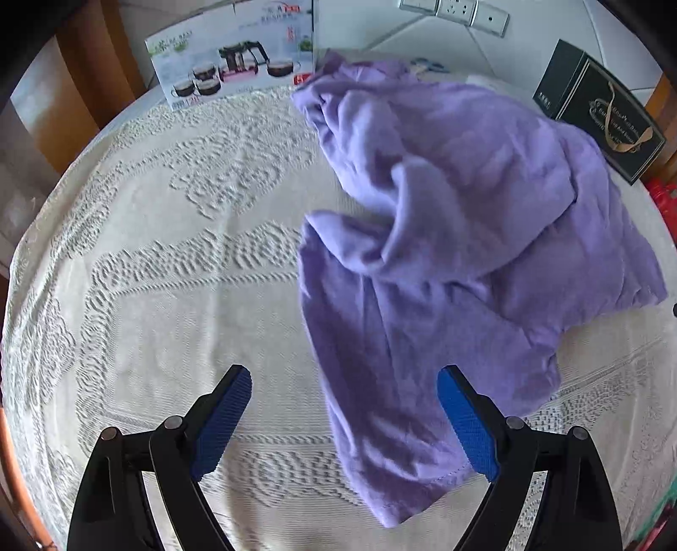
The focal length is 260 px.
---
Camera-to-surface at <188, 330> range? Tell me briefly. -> About 6.4 in.
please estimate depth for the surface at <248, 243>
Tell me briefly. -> Somewhere near 7.3 in.
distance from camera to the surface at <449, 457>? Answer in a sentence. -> It's 5.1 in away.
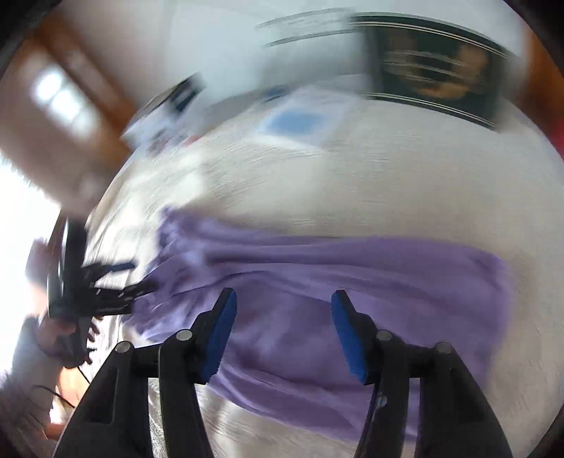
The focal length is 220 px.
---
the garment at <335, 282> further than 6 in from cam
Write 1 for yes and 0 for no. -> 1
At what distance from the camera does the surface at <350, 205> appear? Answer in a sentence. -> That's 10.2 in.
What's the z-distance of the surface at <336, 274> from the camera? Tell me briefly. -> Somewhere near 8.7 in.
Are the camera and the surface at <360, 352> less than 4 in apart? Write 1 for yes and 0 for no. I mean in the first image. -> 0
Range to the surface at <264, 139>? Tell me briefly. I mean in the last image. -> 14.7 in from the camera.
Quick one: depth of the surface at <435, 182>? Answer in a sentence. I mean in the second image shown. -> The surface at <435, 182> sits about 8.9 in away.
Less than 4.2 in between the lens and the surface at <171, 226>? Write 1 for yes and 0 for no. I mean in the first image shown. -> 0
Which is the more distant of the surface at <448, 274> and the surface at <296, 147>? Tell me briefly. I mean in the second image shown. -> The surface at <296, 147>.
